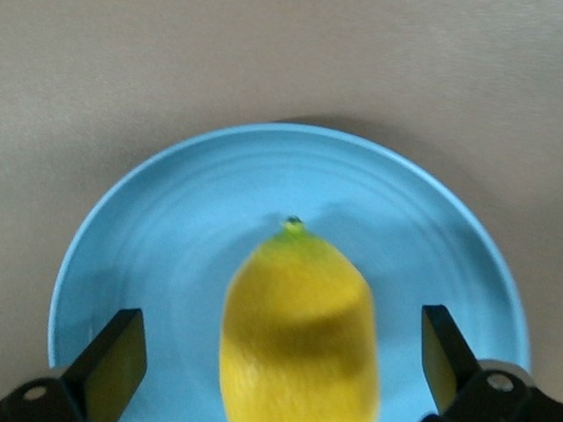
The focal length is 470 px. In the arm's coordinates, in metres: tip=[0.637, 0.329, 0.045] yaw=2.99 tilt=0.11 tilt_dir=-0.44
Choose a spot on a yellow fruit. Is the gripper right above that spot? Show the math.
Yellow fruit: at (297, 327)
Going straight down, the gripper lands at: (284, 313)
Offset right in the picture: about 0.006 m
Offset up in the picture: about 0.000 m
Picture right, in the arm's axes = (cos(yaw), sin(yaw)) = (cos(2.99), sin(2.99)) = (-0.989, 0.151)
Picture up, in the arm's axes = (-sin(yaw), cos(yaw)) = (-0.151, -0.989)
Move = offset right * picture right + offset up * picture up = 0.006 * (-0.989, 0.151) + 0.000 * (-0.151, -0.989) = (-0.006, 0.001) m
New position = tip + move = (0.637, 0.329) + (-0.006, 0.001) = (0.631, 0.330) m
Length of the move = sqrt((-0.006)^2 + 0.001^2) = 0.006 m
Lined up (within 0.02 m)? 0.006 < 0.02, so yes
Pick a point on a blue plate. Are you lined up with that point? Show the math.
Blue plate: at (162, 243)
Going straight down, the gripper lands at: (284, 313)
Offset right in the picture: about -0.060 m
Offset up in the picture: about 0.013 m
Picture right, in the arm's axes = (cos(yaw), sin(yaw)) = (cos(2.99), sin(2.99)) = (-0.989, 0.151)
Picture up, in the arm's axes = (-sin(yaw), cos(yaw)) = (-0.151, -0.989)
Move = offset right * picture right + offset up * picture up = -0.060 * (-0.989, 0.151) + 0.013 * (-0.151, -0.989) = (0.057, -0.022) m
New position = tip + move = (0.637, 0.329) + (0.057, -0.022) = (0.694, 0.307) m
Length of the move = sqrt(0.057^2 + (-0.022)^2) = 0.061 m
Lined up (within 0.02 m)? 0.061 >= 0.02, so no
